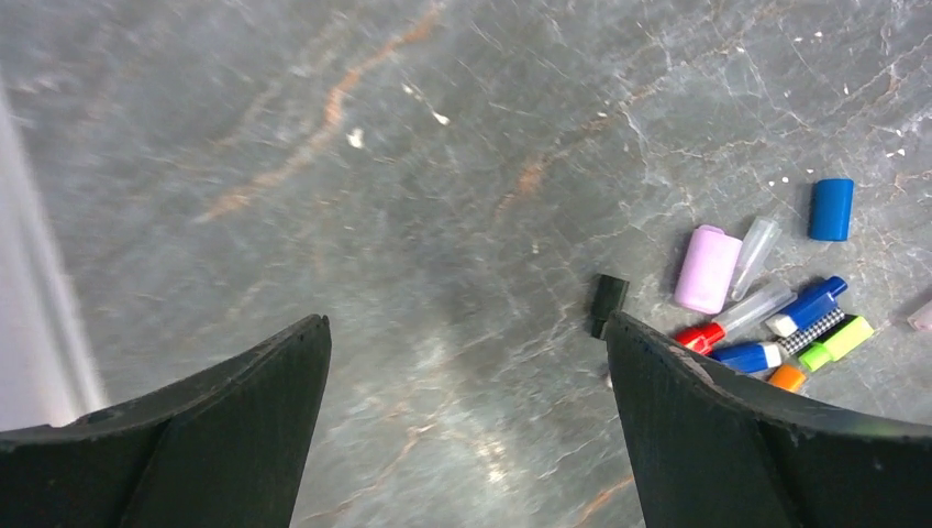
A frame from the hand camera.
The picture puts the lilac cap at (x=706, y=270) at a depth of 234 mm.
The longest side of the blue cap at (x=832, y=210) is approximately 31 mm.
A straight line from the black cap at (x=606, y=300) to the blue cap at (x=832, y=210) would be 121 mm long.
